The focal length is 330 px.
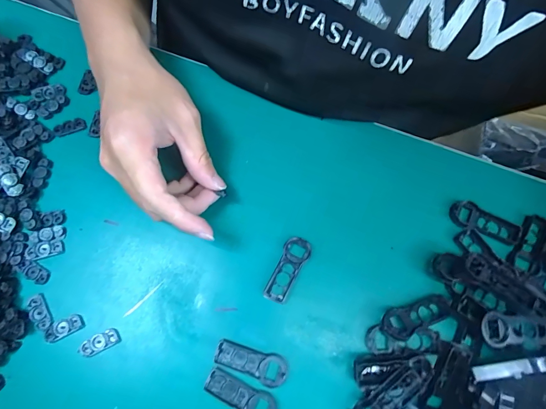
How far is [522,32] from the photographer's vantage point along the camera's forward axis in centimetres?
19.9

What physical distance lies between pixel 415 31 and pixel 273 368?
0.830 feet

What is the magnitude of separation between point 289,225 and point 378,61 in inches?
5.70

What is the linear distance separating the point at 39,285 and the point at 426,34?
0.338m

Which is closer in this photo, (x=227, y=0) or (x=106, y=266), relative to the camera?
(x=227, y=0)

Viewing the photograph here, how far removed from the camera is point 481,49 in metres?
0.211

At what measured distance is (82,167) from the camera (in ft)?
0.983

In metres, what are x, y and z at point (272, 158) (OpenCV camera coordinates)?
(-0.001, -0.043, 0.306)

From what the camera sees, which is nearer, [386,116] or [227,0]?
[227,0]

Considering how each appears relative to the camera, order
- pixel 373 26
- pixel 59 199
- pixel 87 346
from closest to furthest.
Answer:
pixel 373 26
pixel 87 346
pixel 59 199

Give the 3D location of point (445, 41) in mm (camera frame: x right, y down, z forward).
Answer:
(109, -104, 211)

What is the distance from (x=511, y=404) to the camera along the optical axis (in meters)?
0.217

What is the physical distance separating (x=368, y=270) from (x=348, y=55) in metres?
0.168

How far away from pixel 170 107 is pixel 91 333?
18.3 centimetres

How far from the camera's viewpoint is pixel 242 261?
0.923 feet

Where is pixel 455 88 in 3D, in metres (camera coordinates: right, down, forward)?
(0.141, -0.090, 0.256)

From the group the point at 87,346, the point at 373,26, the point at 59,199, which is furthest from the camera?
the point at 59,199

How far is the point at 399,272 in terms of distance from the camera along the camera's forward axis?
27.1 cm

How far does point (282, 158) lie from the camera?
1.006 ft

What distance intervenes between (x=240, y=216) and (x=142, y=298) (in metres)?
0.102

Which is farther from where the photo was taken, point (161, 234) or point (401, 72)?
point (161, 234)

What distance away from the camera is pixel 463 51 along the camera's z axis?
21.4cm

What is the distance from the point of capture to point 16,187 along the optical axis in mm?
279
